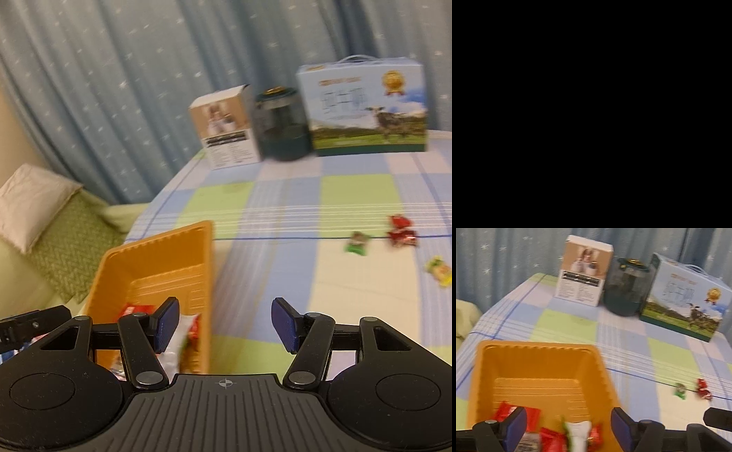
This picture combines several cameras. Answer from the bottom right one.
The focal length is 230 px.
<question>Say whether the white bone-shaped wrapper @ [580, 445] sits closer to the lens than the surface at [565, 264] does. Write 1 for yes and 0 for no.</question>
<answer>1</answer>
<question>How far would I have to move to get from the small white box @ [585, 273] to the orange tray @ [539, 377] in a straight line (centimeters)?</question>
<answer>36.2cm</answer>
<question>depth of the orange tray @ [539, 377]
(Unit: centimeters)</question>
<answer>40.1cm</answer>
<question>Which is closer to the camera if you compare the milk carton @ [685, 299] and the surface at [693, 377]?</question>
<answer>the surface at [693, 377]</answer>
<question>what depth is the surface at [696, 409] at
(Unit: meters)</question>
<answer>0.448m</answer>
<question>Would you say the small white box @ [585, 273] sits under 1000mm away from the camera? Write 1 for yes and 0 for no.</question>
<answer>1</answer>
